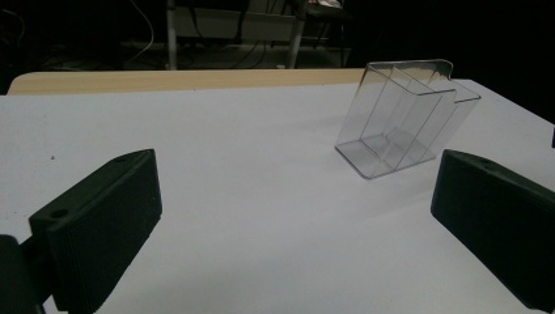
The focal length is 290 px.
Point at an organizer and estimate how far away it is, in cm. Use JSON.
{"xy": [411, 106], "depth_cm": 23.9}
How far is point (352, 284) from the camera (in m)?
0.206
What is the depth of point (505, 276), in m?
0.073
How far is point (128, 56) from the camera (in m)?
1.665
